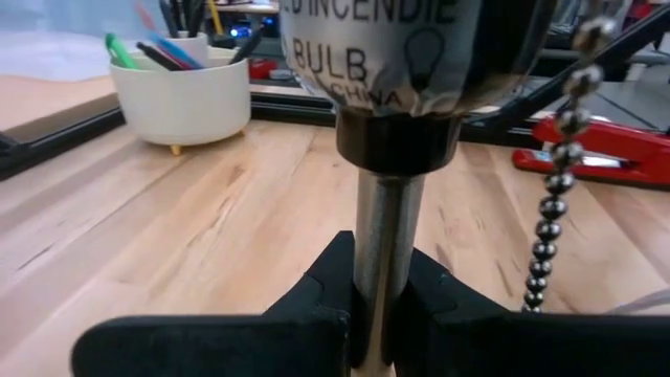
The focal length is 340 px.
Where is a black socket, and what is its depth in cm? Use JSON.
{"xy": [401, 146], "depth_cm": 5.7}
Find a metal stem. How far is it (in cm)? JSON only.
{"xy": [389, 194], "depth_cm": 6.2}
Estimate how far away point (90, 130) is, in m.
0.416
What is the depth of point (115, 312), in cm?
20.8
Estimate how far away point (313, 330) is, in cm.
3.5
